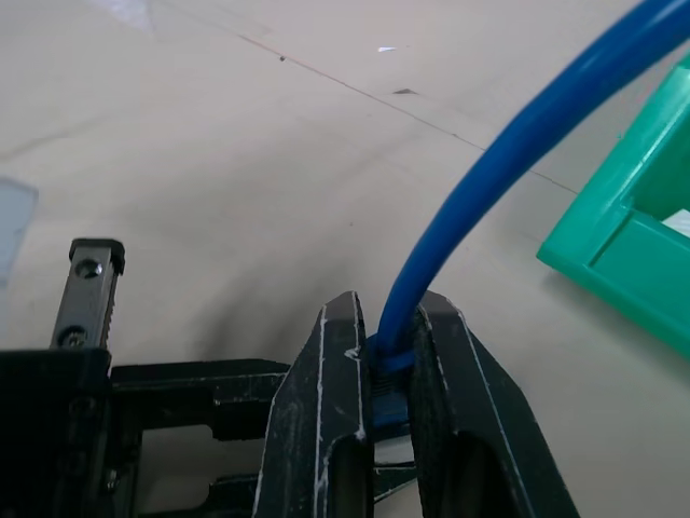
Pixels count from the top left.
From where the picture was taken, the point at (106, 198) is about 18.8 cm away.
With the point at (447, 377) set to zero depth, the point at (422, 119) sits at 14.5 cm.
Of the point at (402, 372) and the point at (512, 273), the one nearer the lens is the point at (402, 372).
